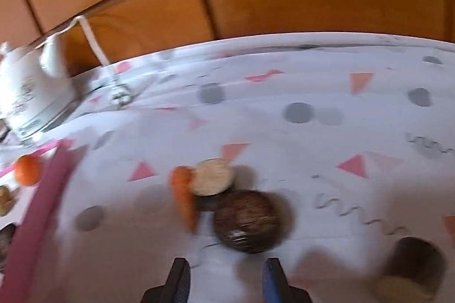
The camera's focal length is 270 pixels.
- the dark round fruit vs the carrot nearer: The dark round fruit.
- the dark round fruit grasp width: 1.7 inches.
- the dark round fruit at (247, 221) → the carrot at (184, 196) length: 2.2 inches.
